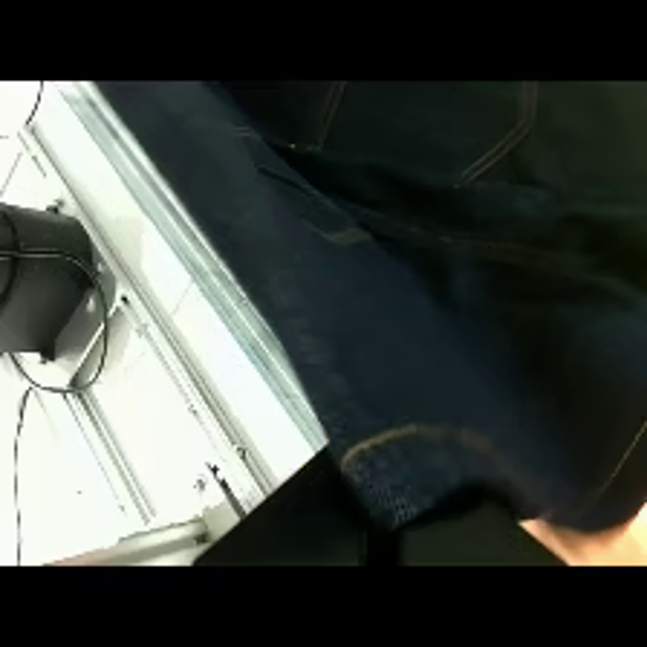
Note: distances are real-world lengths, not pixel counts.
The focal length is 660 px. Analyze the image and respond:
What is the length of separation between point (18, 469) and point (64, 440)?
0.074 meters

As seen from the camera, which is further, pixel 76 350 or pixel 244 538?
pixel 76 350

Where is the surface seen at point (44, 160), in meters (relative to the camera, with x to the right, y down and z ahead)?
(-0.214, -0.180, 0.600)

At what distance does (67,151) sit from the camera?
585 mm

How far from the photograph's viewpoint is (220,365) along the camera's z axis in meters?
0.493

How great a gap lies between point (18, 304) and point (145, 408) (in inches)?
5.29

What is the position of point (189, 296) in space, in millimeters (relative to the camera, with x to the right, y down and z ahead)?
(-71, -49, 509)

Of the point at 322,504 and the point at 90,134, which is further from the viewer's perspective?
the point at 90,134

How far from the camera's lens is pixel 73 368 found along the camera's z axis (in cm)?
57.9

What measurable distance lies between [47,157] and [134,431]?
0.264m

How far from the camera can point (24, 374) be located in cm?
60.4

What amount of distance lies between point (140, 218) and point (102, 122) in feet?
0.314

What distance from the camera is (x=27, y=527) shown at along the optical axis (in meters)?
0.612

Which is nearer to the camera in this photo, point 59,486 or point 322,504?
point 322,504

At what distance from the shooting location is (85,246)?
56.5 centimetres

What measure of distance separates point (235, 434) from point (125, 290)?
0.515 feet

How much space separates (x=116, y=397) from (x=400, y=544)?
47.0 centimetres

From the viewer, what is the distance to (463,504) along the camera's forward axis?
0.114 metres

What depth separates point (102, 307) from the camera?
1.827ft

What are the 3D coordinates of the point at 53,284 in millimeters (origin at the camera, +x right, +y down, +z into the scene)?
(-189, -62, 550)

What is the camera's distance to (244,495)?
1.567ft
